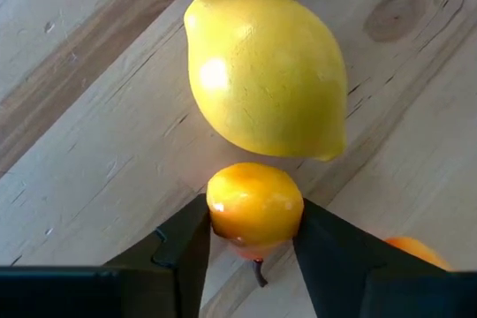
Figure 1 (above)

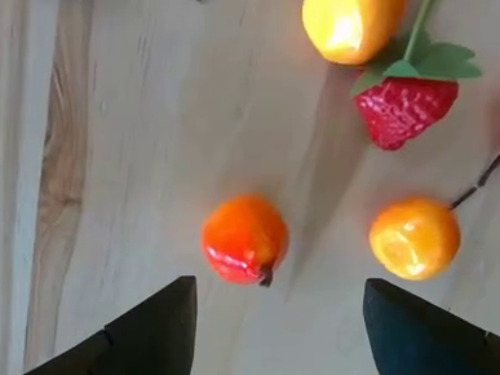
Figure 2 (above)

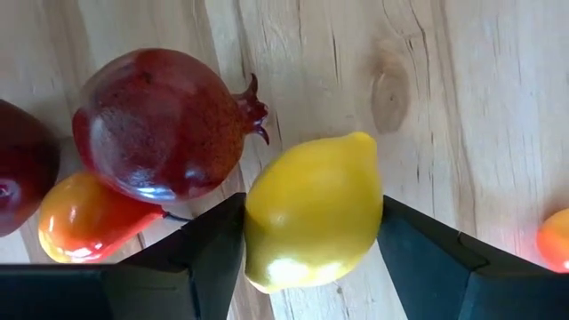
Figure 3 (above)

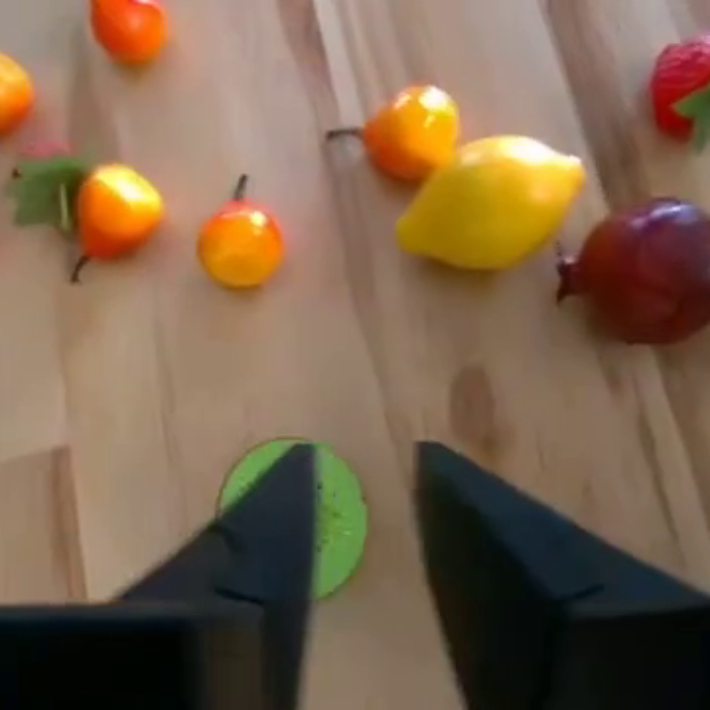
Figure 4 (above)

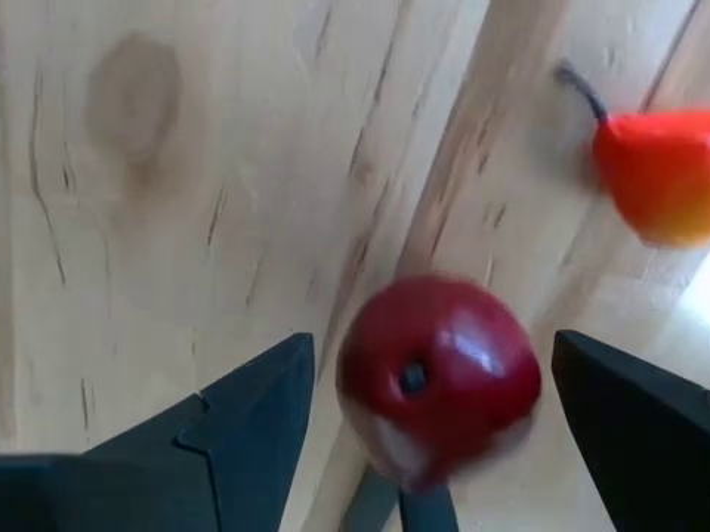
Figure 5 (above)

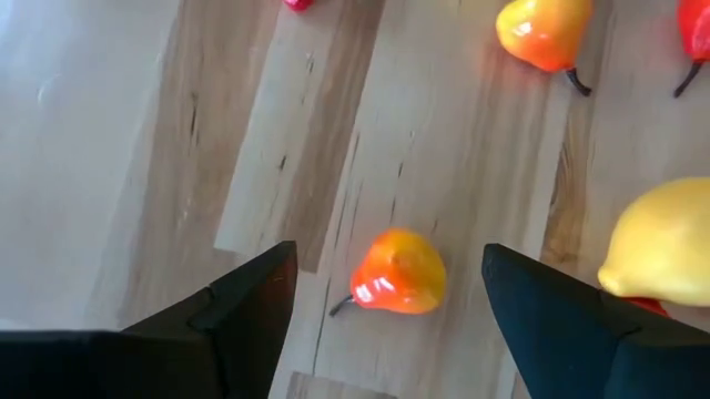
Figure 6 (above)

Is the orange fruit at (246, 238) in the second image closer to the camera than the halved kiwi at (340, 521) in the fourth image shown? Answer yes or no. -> yes
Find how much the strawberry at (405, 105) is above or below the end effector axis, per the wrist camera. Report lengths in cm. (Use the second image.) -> up 4.8cm
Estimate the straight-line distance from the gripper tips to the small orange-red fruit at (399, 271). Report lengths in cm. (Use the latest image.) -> 1.3cm
